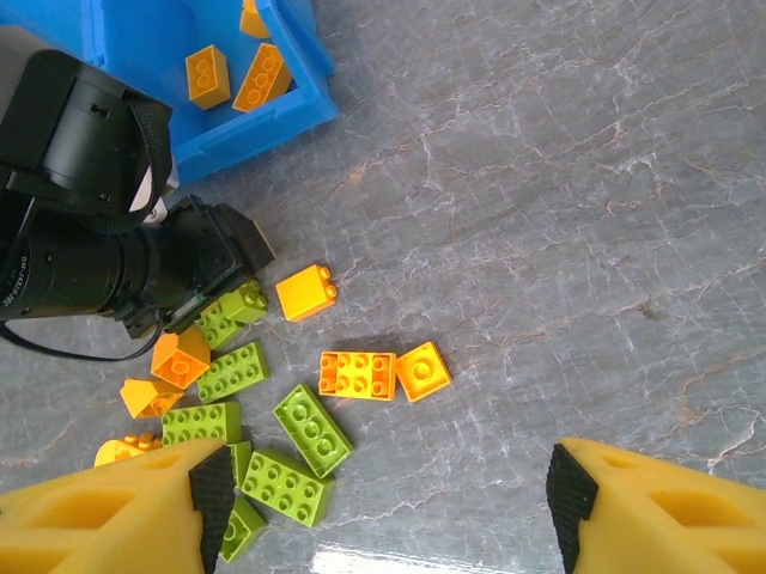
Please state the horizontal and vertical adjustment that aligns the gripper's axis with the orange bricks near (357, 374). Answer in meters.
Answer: 0.022 m to the left, then 0.129 m down
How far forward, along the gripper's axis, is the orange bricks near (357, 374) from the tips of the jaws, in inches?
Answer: approximately 7.8 in
